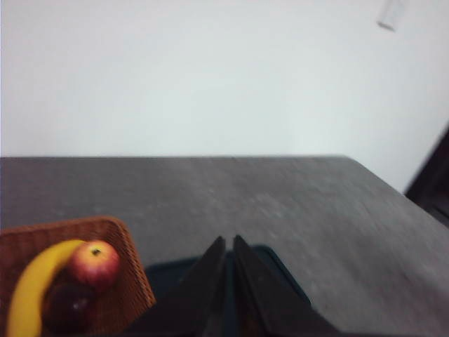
Q1. Looking at the image, how far left or right of the fingertips is the wicker basket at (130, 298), in millimeters? Roughly is fine. Format: JSON Positive means left.
A1. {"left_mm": 140}

Q2. For alignment with the banana, what lateral step should the arm take, in millimeters? Roughly is fine. Format: JSON Use signs: + is left.
A2. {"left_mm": 240}

Q3. Give the lateral move that would center the gripper on the dark maroon fruit. Give it in millimeters. Roughly is fine. Format: JSON Use signs: + is left.
A3. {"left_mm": 195}

Q4. What is the up/down distance the TCP must travel in the tool frame to align with the dark maroon fruit, in millimeters? Roughly is fine. Format: JSON Use signs: + is down.
A4. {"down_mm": 220}

Q5. How far must the jaws travel forward to reach the level of the banana, in millimeters? Roughly is fine. Format: JSON
A5. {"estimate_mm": 178}

